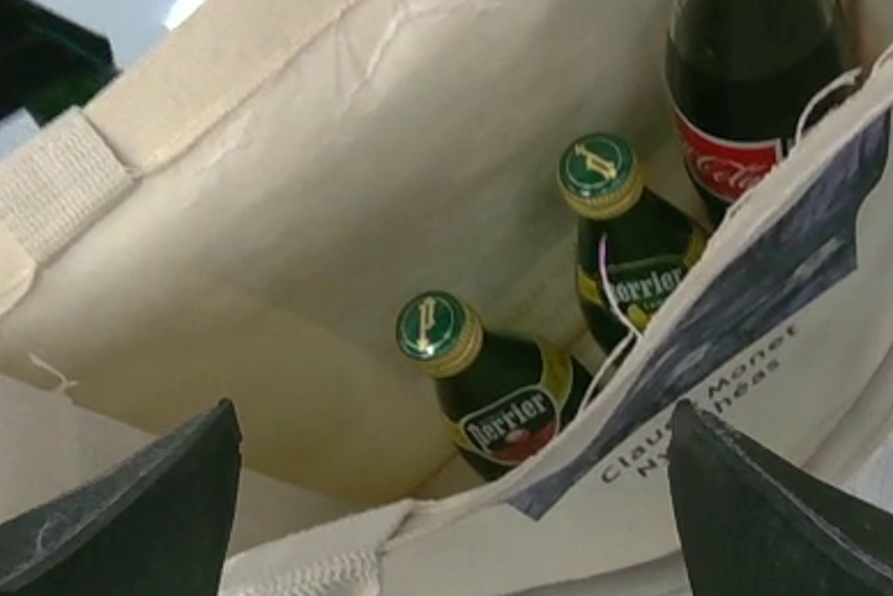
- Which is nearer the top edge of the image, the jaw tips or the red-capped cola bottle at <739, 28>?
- the red-capped cola bottle at <739, 28>
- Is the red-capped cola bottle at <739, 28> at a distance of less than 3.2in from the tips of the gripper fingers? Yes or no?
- no
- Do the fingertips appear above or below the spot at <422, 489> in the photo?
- above
